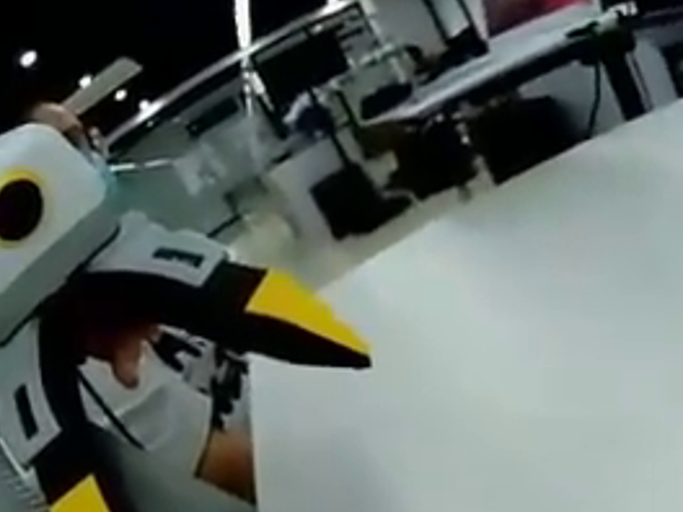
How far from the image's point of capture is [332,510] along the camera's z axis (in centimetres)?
21.3

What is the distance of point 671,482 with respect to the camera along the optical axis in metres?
0.132

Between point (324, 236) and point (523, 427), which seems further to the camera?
point (324, 236)

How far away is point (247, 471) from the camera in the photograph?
506 mm

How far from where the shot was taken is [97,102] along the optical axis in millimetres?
3798

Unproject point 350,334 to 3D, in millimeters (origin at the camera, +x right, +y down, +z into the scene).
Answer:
(3, 27, 188)

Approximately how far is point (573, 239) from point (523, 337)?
10.5 centimetres

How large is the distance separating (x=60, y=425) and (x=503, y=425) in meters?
0.169

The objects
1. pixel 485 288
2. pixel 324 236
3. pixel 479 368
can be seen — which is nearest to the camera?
pixel 479 368

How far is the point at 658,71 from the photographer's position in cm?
147.1

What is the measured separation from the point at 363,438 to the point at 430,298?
4.95 inches

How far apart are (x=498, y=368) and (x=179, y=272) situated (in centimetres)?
14.6

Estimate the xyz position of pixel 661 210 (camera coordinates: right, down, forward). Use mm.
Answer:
(193, -35, 298)

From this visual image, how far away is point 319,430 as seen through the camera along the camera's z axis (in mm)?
276

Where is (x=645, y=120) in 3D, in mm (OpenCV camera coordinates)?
(304, -157, 501)

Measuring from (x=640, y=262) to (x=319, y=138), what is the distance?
305.1cm

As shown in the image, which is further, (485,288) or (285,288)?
(485,288)

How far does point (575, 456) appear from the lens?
16.6 cm

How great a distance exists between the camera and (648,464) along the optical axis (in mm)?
144

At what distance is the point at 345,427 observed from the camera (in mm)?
266

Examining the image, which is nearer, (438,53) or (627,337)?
(627,337)

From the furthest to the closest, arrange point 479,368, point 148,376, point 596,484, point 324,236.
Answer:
1. point 324,236
2. point 148,376
3. point 479,368
4. point 596,484

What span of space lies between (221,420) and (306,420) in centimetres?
29.5
